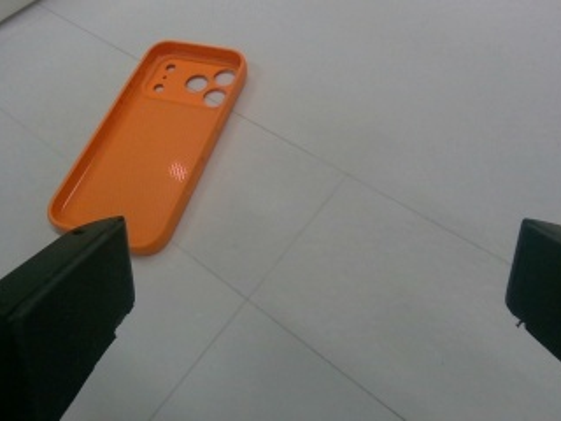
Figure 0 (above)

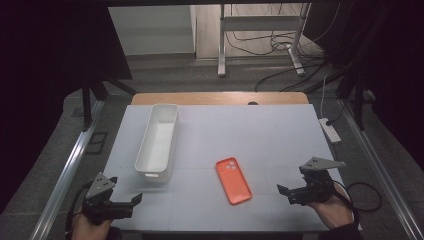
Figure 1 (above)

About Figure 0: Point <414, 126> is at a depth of 24.0 centimetres.
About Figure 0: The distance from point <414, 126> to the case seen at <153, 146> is 16.7 centimetres.
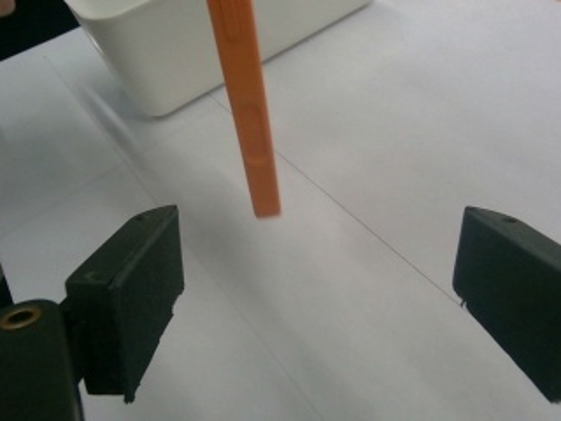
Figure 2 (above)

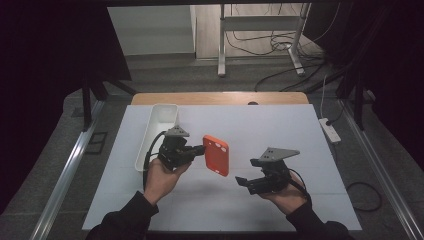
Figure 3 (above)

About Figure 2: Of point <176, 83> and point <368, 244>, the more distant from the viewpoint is point <176, 83>.
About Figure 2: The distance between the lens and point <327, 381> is 19.1 centimetres.
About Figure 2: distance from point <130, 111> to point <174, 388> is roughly 24.2 centimetres
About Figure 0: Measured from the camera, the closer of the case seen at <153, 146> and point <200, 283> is point <200, 283>.
